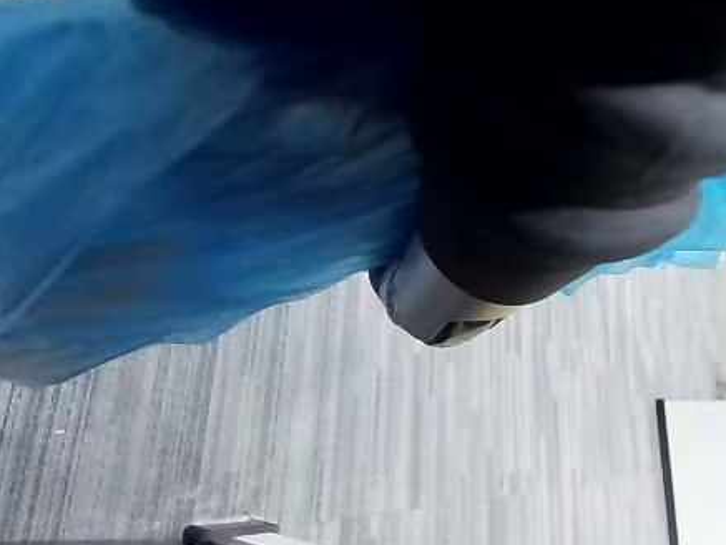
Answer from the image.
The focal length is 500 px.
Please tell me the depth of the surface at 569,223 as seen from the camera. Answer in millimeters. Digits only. 72
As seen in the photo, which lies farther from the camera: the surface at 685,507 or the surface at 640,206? surface at 685,507
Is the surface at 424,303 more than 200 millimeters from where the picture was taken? nope
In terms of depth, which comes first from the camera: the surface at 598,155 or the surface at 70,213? surface at 598,155
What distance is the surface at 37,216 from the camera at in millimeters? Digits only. 95
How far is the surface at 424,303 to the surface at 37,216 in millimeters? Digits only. 70
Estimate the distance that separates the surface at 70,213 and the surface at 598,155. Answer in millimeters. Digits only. 87
